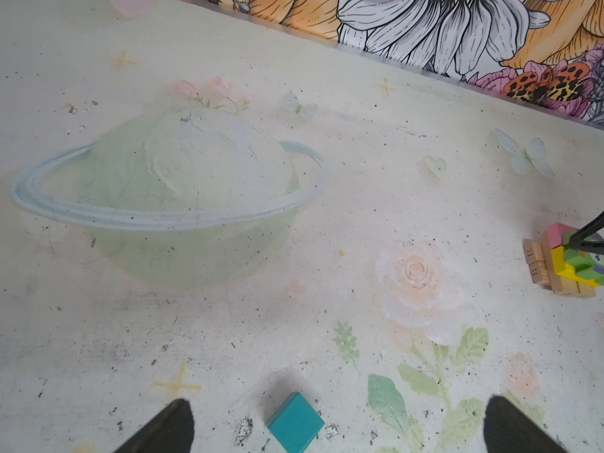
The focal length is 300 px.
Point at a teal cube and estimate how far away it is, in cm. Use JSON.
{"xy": [296, 424], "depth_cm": 21.7}
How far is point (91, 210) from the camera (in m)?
0.26
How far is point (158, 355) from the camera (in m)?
0.23
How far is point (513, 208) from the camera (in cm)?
42.5
